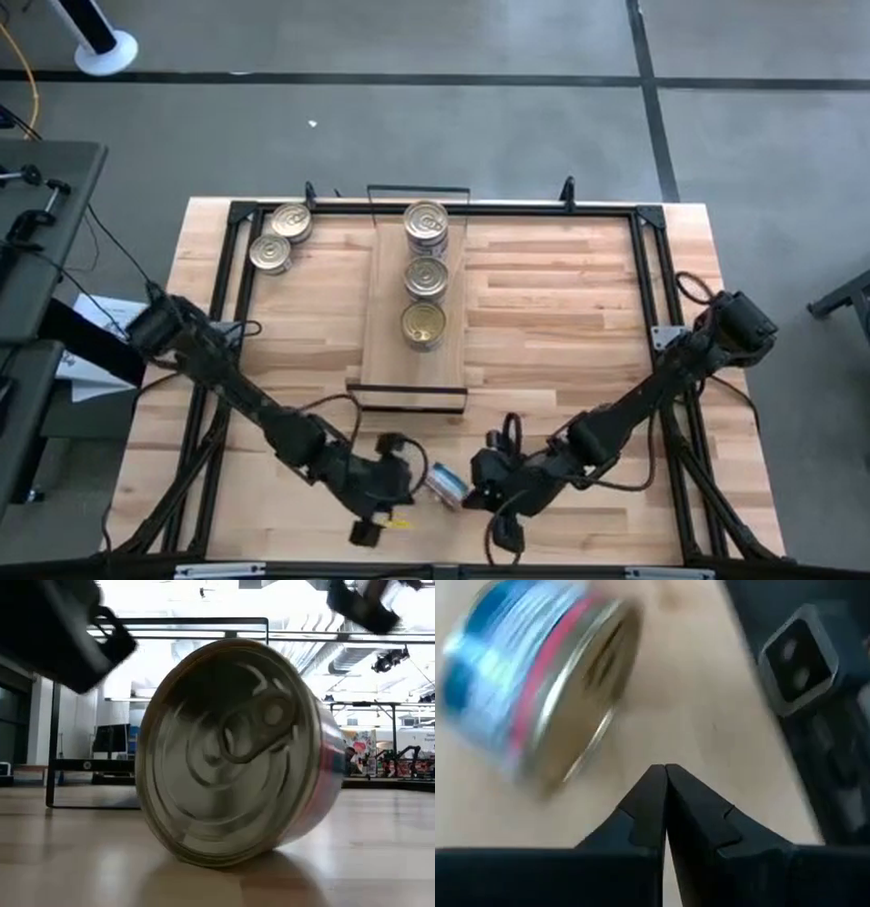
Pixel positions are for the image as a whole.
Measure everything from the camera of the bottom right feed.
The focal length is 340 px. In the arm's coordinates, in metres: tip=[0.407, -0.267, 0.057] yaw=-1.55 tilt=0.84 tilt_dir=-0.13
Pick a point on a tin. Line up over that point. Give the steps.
Tin: pixel (541, 678)
Where the gripper would land: (636, 820)
Gap right in the picture ≈ -0.042 m
Gap up in the picture ≈ 0.023 m
Picture right, in the arm's axes = (cos(yaw), sin(yaw)) = (cos(-1.55), sin(-1.55)) = (0.021, -1.000)
Picture up, in the arm's axes = (-sin(yaw), cos(yaw)) = (1.000, 0.021)
Move = gap right × picture right + gap up × picture up = -0.042 × (0.021, -1.000) + 0.023 × (1.000, 0.021) = (0.022, 0.042) m
Target = tip + move = (0.407, -0.267) + (0.022, 0.042) = (0.429, -0.225) m
Distance to move = √(0.022² + 0.042²) = 0.047 m
Lined up before moving (within 0.02 m)? 0.047 ≥ 0.02, so no
